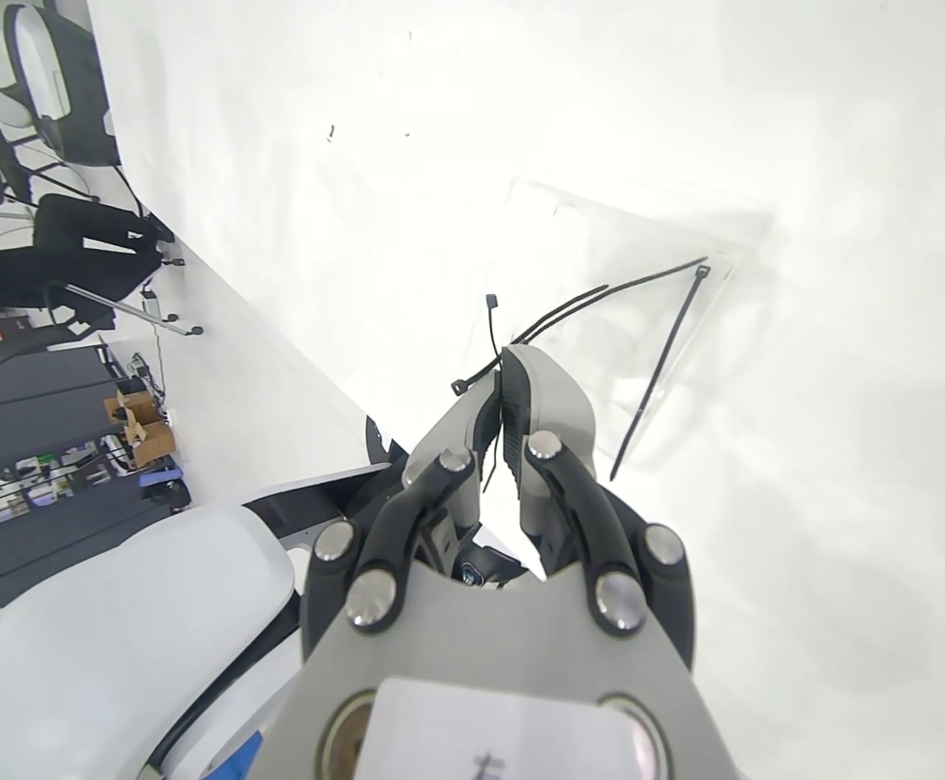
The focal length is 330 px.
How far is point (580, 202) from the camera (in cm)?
16.1
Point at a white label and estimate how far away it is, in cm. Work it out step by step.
Position in the image: (424, 730)
Edges: (368, 729), (631, 729)
Span in pixels = 631 - 368 = 263 px
Physical span: about 3.4 cm
Distance from the camera = focal length * physical span / span in pixels = 330 * 3.4 / 263 = 4.3 cm
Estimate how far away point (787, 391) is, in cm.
13.8
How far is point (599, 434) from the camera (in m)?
0.190
